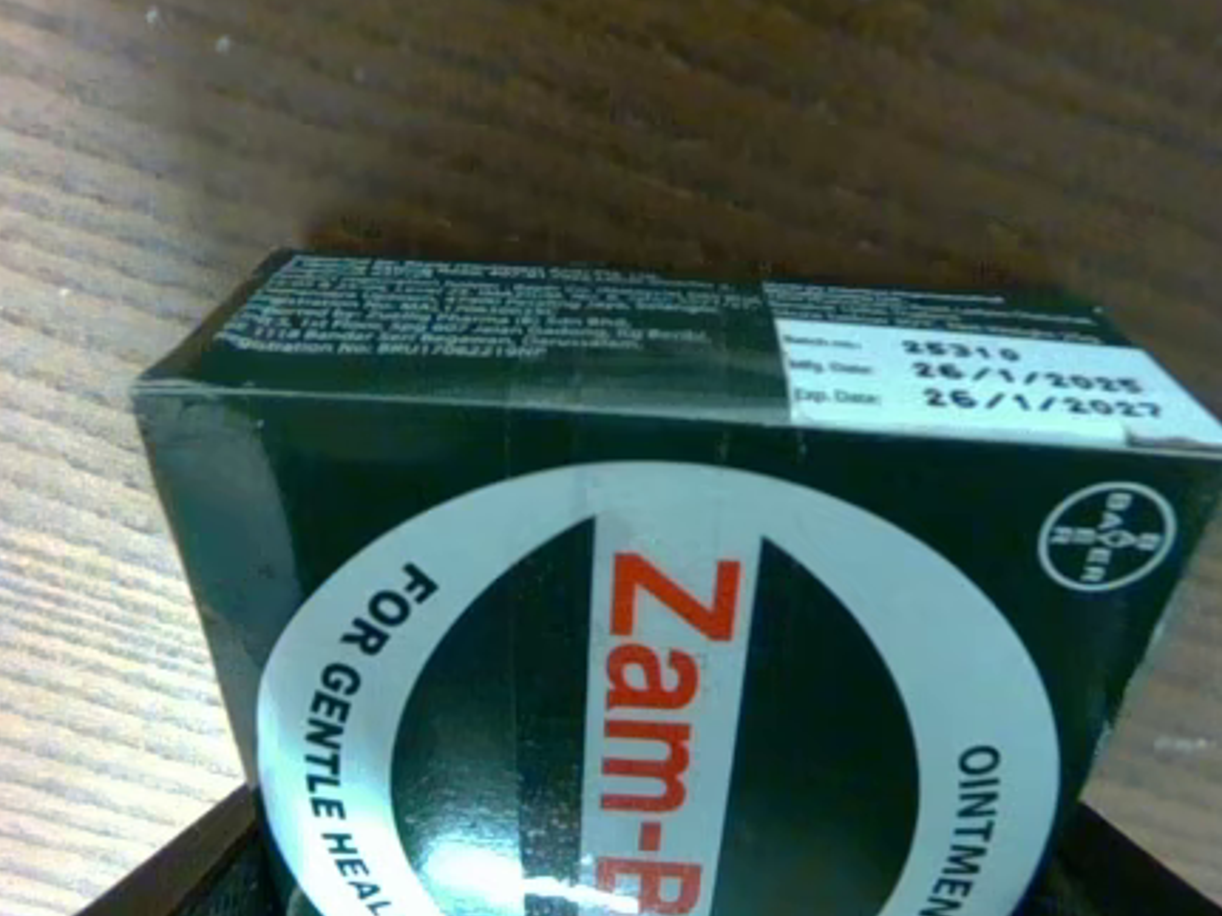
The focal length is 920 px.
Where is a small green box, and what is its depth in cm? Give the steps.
Location: (687, 562)
Opposite edges: (200, 605), (1161, 617)
Span in the image = sqrt((1161 - 200)^2 + (617 - 605)^2) = 961 px
Physical span ≈ 6.1 cm
Distance = focal length * physical span / span in the image = 920 * 6.1 / 961 = 5.8 cm
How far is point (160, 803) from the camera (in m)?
0.107
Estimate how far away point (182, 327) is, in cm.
7.6
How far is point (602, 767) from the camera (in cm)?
6.4
